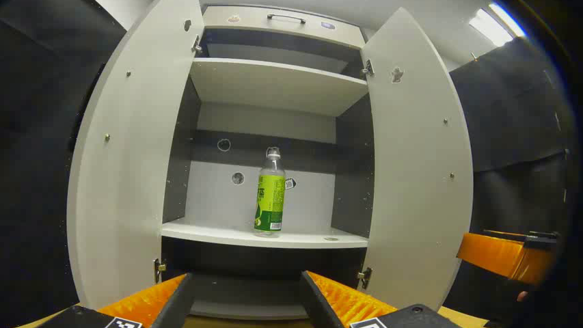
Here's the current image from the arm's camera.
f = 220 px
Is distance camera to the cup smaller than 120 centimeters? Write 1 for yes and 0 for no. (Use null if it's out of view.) null
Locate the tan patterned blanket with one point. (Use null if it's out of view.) null
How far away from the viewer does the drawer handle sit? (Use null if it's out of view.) about 51.1 centimeters
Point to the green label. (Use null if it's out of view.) [269, 193]
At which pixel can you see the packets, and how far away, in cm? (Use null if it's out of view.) null
